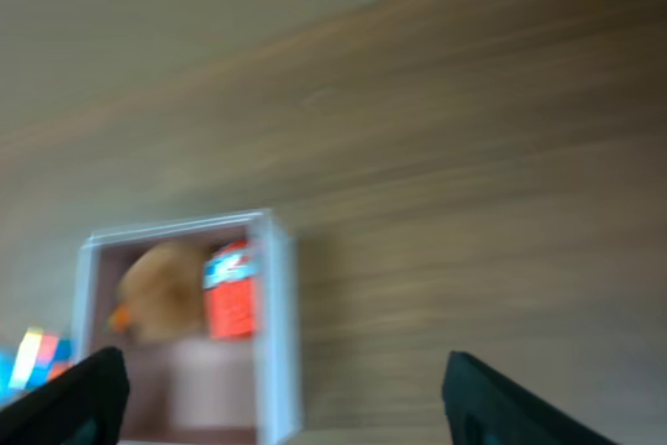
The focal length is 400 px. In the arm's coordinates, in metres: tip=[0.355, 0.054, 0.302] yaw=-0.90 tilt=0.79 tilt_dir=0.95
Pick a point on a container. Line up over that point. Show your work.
Container: at (215, 394)
Where the gripper would land: (372, 358)
Gap right in the picture ≈ -0.165 m
Gap up in the picture ≈ -0.038 m
Picture right, in the arm's axes = (cos(yaw), sin(yaw)) = (cos(-0.90), sin(-0.90)) = (0.622, -0.783)
Picture up, in the arm's axes = (-sin(yaw), cos(yaw)) = (0.783, 0.622)
Move = gap right · picture right + gap up · picture up = -0.165 · (0.622, -0.783) + (-0.038) · (0.783, 0.622) = (-0.132, 0.106) m
Target = tip + move = (0.355, 0.054) + (-0.132, 0.106) = (0.223, 0.160) m
Length of the move = √((-0.132)² + 0.106²) = 0.169 m
Lined up before moving (within 0.02 m)? 0.169 ≥ 0.02, so no
